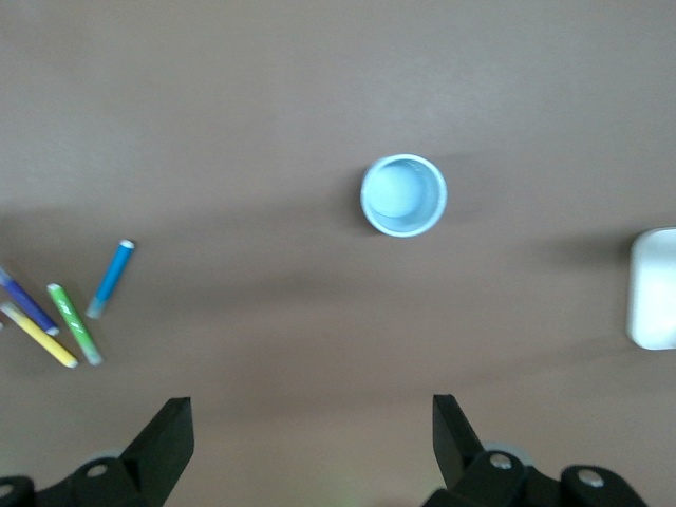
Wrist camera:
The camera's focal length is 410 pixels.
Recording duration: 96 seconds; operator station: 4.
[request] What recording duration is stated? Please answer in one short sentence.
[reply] The stated recording duration is 96 seconds.
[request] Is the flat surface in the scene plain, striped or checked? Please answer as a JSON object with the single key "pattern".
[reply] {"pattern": "plain"}
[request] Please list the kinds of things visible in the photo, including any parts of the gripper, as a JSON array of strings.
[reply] ["light blue cup", "markers", "white object with rounded corners", "black gripper fingers"]
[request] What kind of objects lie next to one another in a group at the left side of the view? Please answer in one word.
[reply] Markers
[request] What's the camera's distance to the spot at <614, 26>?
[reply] 47.4 centimetres
